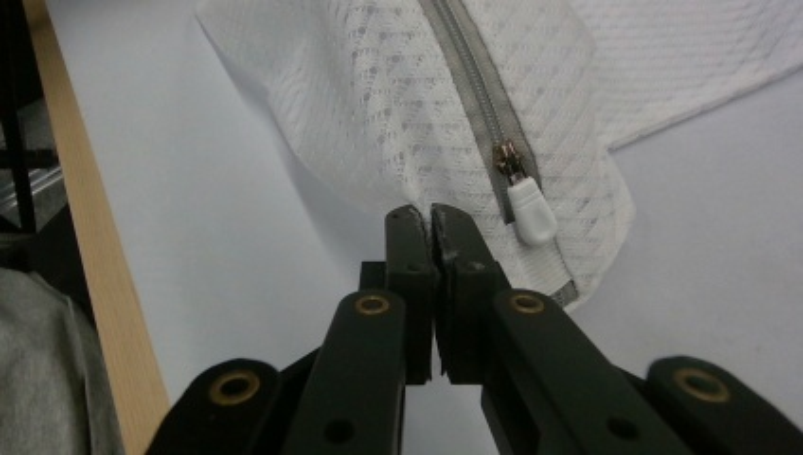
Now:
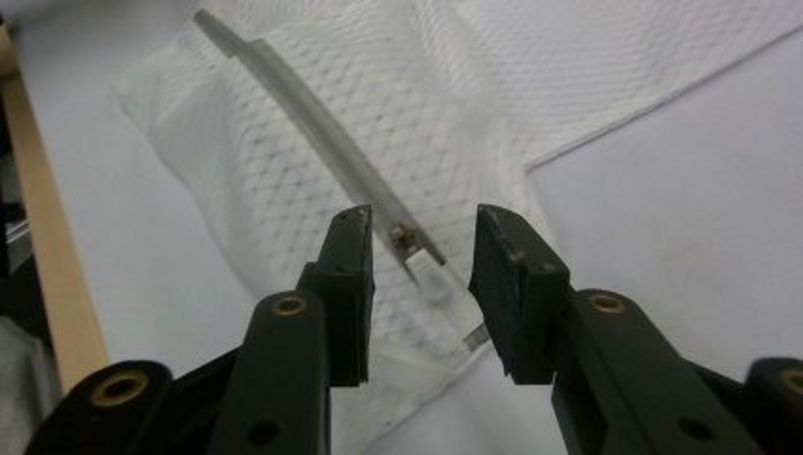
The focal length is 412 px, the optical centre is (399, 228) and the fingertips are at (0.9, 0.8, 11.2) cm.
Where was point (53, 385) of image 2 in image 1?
[87, 343]
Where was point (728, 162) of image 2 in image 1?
out of view
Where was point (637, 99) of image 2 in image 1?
[739, 75]
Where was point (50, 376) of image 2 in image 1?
[82, 333]
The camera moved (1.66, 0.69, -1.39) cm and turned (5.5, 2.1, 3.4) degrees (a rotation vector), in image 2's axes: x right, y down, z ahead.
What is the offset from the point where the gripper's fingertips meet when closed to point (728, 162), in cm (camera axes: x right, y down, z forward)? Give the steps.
Same point in image 1: out of view, so can't triangulate
Estimated depth ≈ 16.4 cm
Right of the camera = (x − centre x) × depth / focal length = (728 − 399) × 16.4 / 412 = 13.1 cm
Down from the camera = (y − centre y) × depth / focal length = (162 − 228) × 16.4 / 412 = -2.6 cm
From the fingertips = (right, down, depth) − fingertips = (13.1, -2.6, 16.4) − (0.9, 0.8, 11.2) = (12.2, -3.4, 5.2) cm
Would the fingertips close on that exact spot? no
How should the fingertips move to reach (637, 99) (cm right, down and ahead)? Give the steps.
Same point in image 1: (739, 75)
Lens distortion: small
With the camera's turn undone = (739, 75) rotated by (-5.5, -2.1, -3.4) degrees = (696, 104)
Disparity in x = 696 − 637 = 59 px
Pixels from centre = 696 − 399 = 297 px
Depth = (focal length × move right − pixels from centre × move ahead) / disparity = (412 × 1.66 − 297 × (-1.39)) / 59 = (683.92 − (-412.83)) / 59 = 1096.75 / 59 = 18.6 cm
Right of the camera = (x − centre x) × depth / focal length = (637 − 399) × 18.6 / 412 = 10.7 cm
Down from the camera = (y − centre y) × depth / focal length = (99 − 228) × 18.6 / 412 = -5.8 cm
From the fingertips = (right, down, depth) − fingertips = (10.7, -5.8, 18.6) − (0.9, 0.8, 11.2) = (9.8, -6.6, 7.4) cm
Would the fingertips close on that exact spot? no
